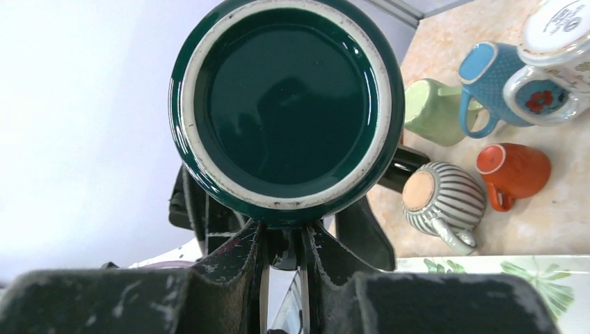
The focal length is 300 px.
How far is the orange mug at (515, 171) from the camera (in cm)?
35.7
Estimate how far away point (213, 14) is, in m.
0.10
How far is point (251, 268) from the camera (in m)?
0.07
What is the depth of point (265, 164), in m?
0.10
